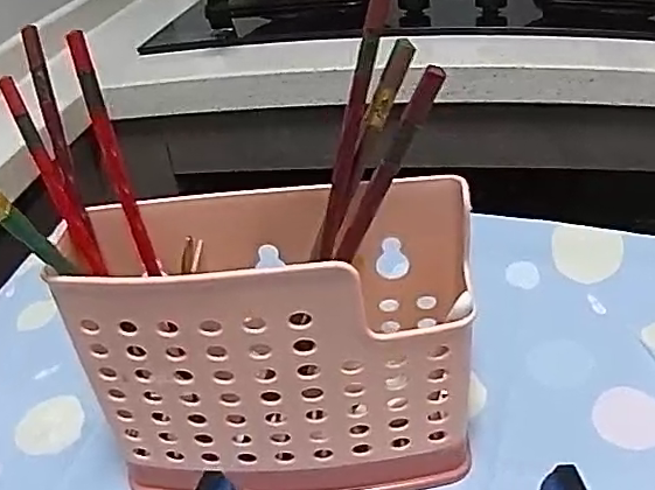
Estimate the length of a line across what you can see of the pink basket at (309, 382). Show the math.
Physical span ≈ 17.6 cm
Opposite edges: (82, 362), (471, 331)
Apparent span = sqrt((471 - 82)^2 + (362 - 331)^2) = 390 px
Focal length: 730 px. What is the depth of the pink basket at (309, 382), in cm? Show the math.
Depth = focal length * physical span / apparent span = 730 * 17.6 / 390 = 32.9 cm
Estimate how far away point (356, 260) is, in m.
0.346
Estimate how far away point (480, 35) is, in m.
0.758
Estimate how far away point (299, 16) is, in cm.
84.7
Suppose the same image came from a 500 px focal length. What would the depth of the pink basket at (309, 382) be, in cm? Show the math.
Depth = focal length * physical span / apparent span = 500 * 17.6 / 390 = 22.6 cm
